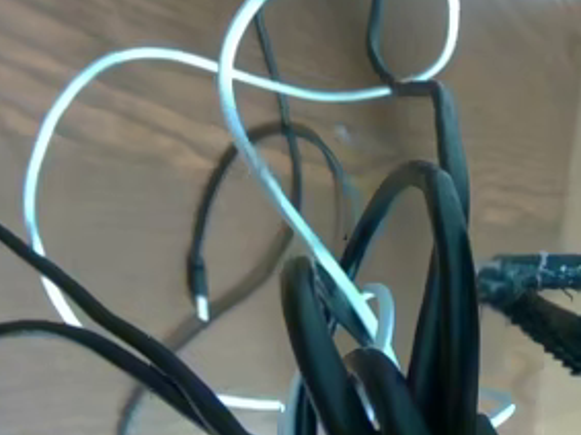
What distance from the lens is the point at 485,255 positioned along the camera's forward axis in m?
0.730

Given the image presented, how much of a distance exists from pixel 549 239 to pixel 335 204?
492 mm

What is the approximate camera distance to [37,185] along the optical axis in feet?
1.128

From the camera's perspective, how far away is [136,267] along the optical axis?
1.282 feet

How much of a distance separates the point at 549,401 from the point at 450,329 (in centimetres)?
92.5

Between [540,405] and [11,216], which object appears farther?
[540,405]

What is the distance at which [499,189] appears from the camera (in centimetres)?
73.8

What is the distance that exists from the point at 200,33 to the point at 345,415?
1.164 ft

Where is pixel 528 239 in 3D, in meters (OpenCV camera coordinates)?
(0.307, 0.028, 0.824)

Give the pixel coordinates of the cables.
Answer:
(370, 390)

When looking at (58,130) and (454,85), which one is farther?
(454,85)

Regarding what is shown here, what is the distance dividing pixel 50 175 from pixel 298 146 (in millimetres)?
179

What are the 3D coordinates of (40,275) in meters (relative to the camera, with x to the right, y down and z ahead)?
(-0.118, 0.028, 0.350)

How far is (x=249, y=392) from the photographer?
47.1cm

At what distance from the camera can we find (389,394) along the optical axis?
77mm

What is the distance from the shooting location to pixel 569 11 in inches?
32.82

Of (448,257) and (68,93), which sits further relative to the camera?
(68,93)

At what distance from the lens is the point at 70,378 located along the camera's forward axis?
370mm
